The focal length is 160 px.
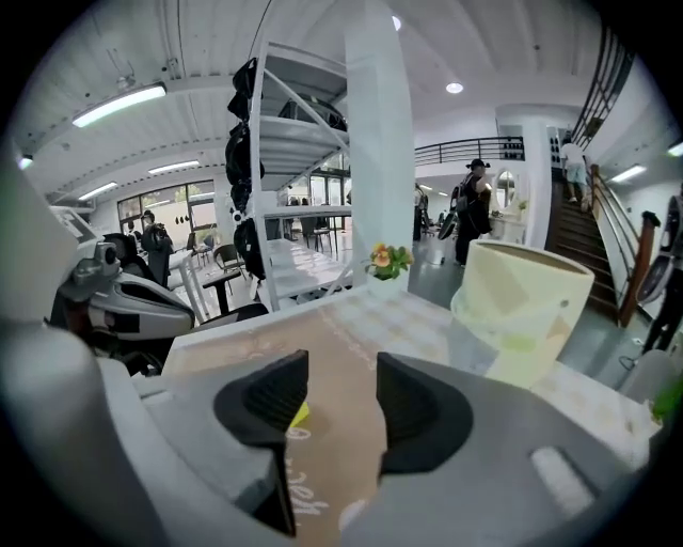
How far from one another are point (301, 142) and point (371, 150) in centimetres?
48.9

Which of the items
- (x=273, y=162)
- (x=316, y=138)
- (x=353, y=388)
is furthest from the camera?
(x=273, y=162)

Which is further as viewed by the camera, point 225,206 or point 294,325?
point 225,206

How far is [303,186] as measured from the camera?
486.7cm

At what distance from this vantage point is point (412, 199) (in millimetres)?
722

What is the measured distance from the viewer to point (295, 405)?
73 millimetres

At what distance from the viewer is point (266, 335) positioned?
11.36 inches

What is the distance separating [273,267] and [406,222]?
3.174 feet

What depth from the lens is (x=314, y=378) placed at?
0.680 feet

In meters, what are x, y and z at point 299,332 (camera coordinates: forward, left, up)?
(0.302, 0.088, -0.116)

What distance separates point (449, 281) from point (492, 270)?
6.413 feet

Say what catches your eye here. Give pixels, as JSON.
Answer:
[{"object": "block", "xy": [300, 413]}]

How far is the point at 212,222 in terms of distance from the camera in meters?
3.703

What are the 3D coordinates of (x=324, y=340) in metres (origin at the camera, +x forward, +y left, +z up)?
(0.283, 0.035, -0.122)

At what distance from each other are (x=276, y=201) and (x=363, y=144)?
2215mm

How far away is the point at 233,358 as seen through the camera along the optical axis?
0.229 metres

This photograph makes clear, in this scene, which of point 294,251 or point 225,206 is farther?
point 225,206

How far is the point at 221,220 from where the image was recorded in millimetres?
3661
